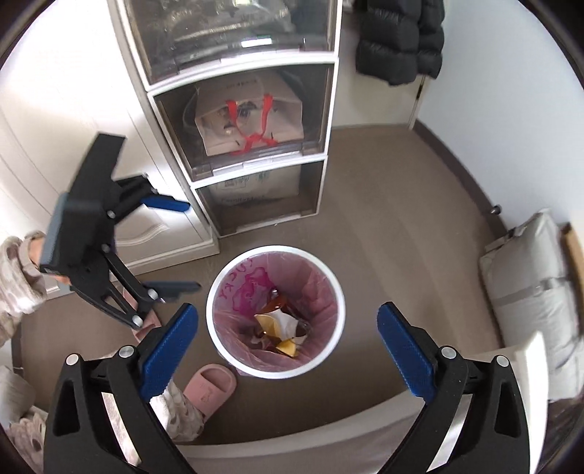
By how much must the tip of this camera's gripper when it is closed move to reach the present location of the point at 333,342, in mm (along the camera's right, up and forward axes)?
(80, -139, 236)

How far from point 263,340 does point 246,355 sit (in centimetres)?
14.5

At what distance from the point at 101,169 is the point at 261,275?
0.436m

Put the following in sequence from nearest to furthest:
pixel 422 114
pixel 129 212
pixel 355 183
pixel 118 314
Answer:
1. pixel 118 314
2. pixel 129 212
3. pixel 355 183
4. pixel 422 114

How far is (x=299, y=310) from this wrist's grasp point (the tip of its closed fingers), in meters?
0.479

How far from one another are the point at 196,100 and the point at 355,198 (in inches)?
27.22

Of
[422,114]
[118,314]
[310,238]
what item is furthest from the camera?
[422,114]

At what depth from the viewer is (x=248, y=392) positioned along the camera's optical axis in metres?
0.551

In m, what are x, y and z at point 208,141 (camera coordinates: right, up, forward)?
(-0.208, 0.272, 0.525)

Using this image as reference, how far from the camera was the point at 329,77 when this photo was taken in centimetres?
37.8

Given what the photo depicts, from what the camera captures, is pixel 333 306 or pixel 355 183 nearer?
pixel 333 306

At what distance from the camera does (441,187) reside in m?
0.908

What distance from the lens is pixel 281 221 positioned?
0.826 metres

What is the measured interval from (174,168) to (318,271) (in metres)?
0.393

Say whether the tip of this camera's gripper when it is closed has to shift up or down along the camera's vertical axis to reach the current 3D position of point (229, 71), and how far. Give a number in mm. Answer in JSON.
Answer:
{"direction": "up", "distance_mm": 362}

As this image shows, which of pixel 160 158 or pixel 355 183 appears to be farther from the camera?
pixel 355 183

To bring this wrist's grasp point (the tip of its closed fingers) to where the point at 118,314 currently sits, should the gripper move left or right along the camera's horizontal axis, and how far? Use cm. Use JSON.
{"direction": "left", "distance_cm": 13.8}

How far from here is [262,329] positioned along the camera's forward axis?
511 millimetres

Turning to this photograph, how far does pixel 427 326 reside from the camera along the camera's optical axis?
0.615 m

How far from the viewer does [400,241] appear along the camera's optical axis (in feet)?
2.546

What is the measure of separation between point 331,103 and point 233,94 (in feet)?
0.736

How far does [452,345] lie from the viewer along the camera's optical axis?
1.863 feet

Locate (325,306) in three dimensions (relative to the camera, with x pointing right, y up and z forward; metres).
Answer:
(0.080, -0.132, 0.455)

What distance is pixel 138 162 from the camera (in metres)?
0.372

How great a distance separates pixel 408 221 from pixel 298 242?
46.1 cm

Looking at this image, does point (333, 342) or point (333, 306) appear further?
point (333, 306)

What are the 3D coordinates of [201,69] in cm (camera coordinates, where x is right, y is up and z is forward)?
(-15.8, 32.4, 29.9)
